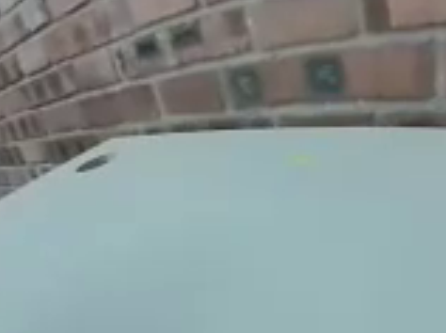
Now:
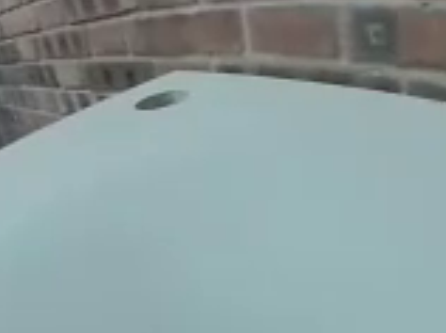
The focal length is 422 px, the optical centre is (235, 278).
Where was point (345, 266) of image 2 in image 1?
[187, 244]
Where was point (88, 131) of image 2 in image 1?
[50, 188]
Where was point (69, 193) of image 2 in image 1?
[22, 235]
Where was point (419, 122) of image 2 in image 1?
[275, 146]
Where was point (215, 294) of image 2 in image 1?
[104, 273]
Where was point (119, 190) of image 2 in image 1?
[57, 227]
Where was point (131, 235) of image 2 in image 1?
[60, 252]
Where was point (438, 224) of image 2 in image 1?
[258, 209]
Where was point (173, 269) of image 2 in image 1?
[82, 265]
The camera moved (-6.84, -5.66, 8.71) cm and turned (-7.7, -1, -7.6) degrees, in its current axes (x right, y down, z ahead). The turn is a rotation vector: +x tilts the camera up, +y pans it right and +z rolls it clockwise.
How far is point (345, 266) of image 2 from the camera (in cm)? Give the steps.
Match in image 1: (187, 244)
Lens distortion: small
Corrected for the turn = (187, 244) rotated by (7.7, 1, 7.6) degrees = (202, 180)
Parallax in x = 202 - 345 = -143 px
Pixels from centre = 202 - 235 = -33 px
Depth = (focal length * move right - pixels from centre * move ahead) / parallax = (422 * (-6.84) - (-33) * 8.71) / (-143) = (-2886.48 - (-287.43)) / (-143) = -2599.05 / (-143) = 18.2 cm
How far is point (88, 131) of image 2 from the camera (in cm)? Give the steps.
Match in image 1: (50, 188)
Lens distortion: too large to triangulate
Depth ≈ 38.6 cm
